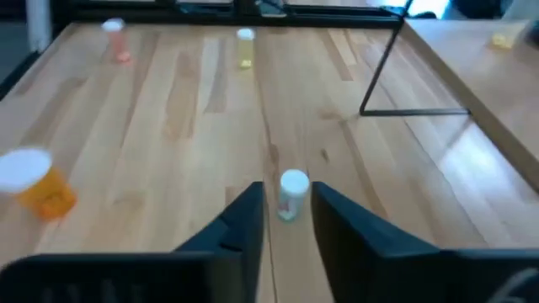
If a wiper moved rightward across the whole photo, which would it pass later, the white cap at pixel (27, 162) or the bottle at pixel (295, 181)?
Answer: the bottle
An arm moving in from the image's left side grabs the first object it reaches horizontally. Which is it, the bottle at pixel (295, 181) or the white cap at pixel (27, 162)?
Answer: the white cap
